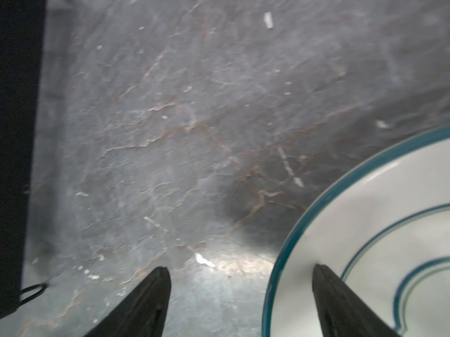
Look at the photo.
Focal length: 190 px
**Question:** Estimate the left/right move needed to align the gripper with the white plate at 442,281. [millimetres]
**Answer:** My estimate is 87 millimetres right.

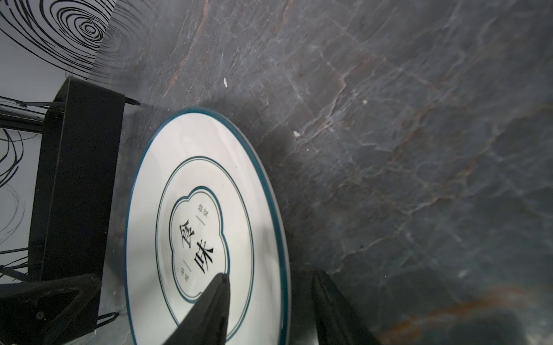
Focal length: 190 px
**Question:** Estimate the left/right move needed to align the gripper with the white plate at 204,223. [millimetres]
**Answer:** My estimate is 49 millimetres left.

